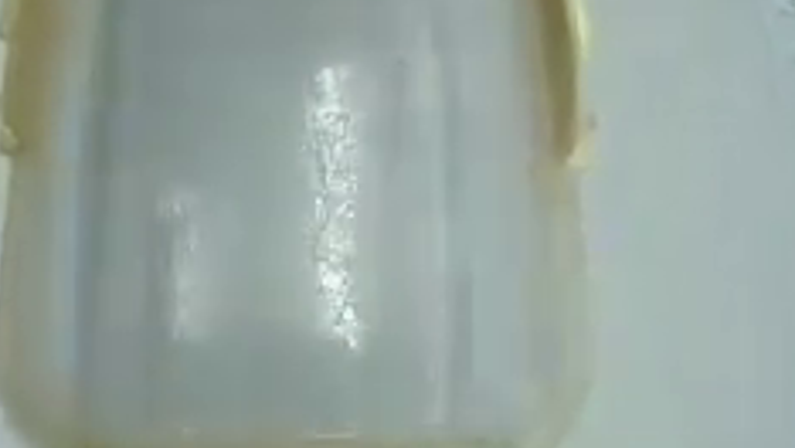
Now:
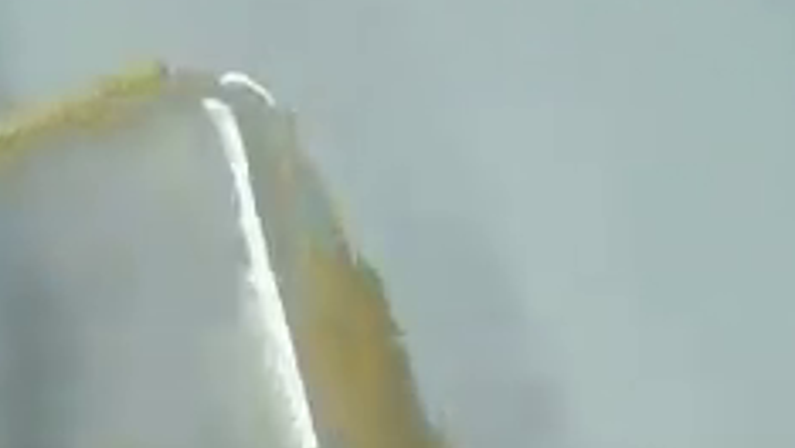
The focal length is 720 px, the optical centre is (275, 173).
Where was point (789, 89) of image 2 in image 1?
[731, 75]
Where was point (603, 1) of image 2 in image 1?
out of view
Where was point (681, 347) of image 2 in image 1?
[614, 209]
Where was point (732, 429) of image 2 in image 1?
[636, 286]
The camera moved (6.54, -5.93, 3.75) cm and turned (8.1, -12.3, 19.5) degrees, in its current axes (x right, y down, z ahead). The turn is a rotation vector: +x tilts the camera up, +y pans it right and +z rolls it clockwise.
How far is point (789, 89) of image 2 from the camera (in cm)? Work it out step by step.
Same point in image 1: (731, 75)
Lens distortion: too large to triangulate
Depth by eye ≈ 21.3 cm
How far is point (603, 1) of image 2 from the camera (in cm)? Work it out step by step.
Same point in image 1: out of view, so can't triangulate
Depth by eye ≈ 24.1 cm
